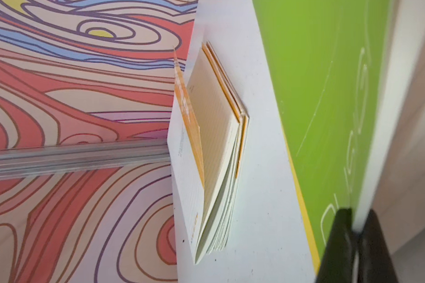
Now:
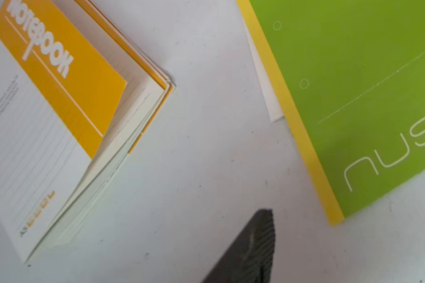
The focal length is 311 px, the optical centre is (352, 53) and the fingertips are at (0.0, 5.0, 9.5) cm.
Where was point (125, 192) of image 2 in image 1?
[238, 212]
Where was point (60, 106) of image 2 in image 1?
[195, 147]
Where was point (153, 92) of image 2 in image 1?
[234, 124]
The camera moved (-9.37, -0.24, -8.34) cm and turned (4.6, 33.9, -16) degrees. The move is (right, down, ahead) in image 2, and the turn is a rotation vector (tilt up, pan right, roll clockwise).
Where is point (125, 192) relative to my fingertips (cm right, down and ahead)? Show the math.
Same point in image 1: (238, 212)
Lens distortion: small
Without the rotation = (238, 212) rotated by (-4.6, -33.9, 16) degrees = (-196, 268)
Shift in x = -196 - 125 = -321 px
Pixels from centre = -196 - 352 = -548 px
Depth = (focal length · move right - pixels from centre · move ahead) / shift = (311 · (-9.37) - (-548) · (-8.34)) / (-321) = (-2914.07 - 4570.32) / (-321) = -7484.39 / (-321) = 23.3 cm
Right of the camera ≈ -17.1 cm
Down from the camera ≈ 9.9 cm
From the fingertips = (right, down, depth) - fingertips = (-17.1, 9.9, 23.3) - (0.0, 5.0, 9.5) = (-17.1, 4.9, 13.8) cm
Between the fingers? no
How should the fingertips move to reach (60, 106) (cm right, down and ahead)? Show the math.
Same point in image 1: (195, 147)
Lens distortion: small
Without the rotation = (195, 147) rotated by (-4.6, -33.9, 16) degrees = (-278, 140)
Shift in x = -278 - 60 = -338 px
Pixels from centre = -278 - 352 = -630 px
Depth = (focal length · move right - pixels from centre · move ahead) / shift = (311 · (-9.37) - (-630) · (-8.34)) / (-338) = (-2914.07 - 5254.2) / (-338) = -8168.27 / (-338) = 24.2 cm
Right of the camera ≈ -22.8 cm
Down from the camera ≈ 3.9 cm
From the fingertips = (right, down, depth) - fingertips = (-22.8, 3.9, 24.2) - (0.0, 5.0, 9.5) = (-22.8, -1.1, 14.7) cm
Between the fingers? no
